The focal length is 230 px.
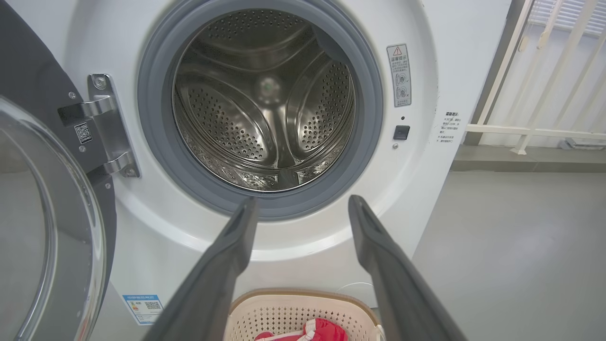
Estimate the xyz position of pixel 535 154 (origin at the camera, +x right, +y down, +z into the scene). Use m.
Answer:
(1.493, -0.073, 1.427)

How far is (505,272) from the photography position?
2.211 ft

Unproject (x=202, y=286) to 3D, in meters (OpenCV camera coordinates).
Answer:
(-0.027, 0.033, 0.062)

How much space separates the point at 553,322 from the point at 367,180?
0.650 meters

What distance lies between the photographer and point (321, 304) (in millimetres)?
443

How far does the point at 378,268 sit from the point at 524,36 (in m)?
1.808

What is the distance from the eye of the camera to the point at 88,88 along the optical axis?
260 mm

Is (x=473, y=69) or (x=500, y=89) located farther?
(x=500, y=89)

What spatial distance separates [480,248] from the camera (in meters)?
0.767

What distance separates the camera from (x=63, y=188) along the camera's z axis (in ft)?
0.623

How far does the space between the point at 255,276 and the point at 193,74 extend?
1.539 feet

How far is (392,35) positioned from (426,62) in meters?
0.060

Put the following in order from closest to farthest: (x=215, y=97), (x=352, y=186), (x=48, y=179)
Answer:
(x=48, y=179) < (x=352, y=186) < (x=215, y=97)

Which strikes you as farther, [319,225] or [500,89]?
[500,89]

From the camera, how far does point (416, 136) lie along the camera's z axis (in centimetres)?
35.8

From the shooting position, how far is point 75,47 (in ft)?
0.774

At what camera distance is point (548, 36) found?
118.0 cm
